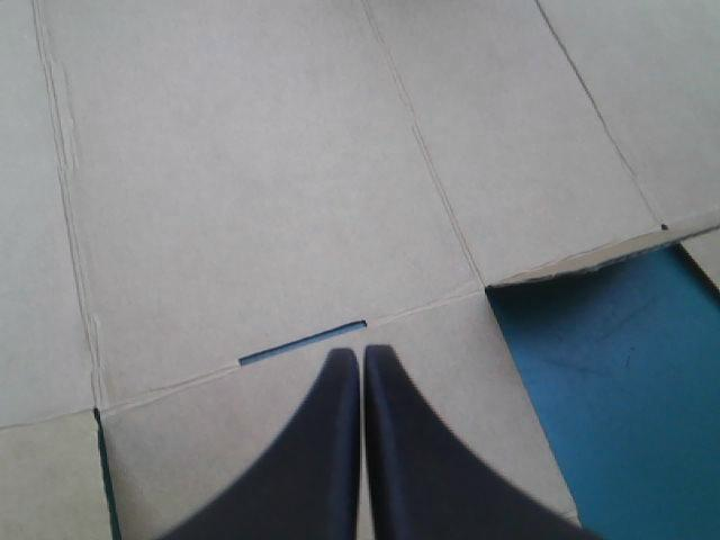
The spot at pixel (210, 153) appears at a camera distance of 294 millimeters.
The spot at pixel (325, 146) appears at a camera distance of 302 millimeters.
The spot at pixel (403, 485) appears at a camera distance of 68 millimeters.
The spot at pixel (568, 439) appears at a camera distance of 257 millimeters.
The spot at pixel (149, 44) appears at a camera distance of 312 millimeters.
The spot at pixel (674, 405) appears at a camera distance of 269 millimeters.
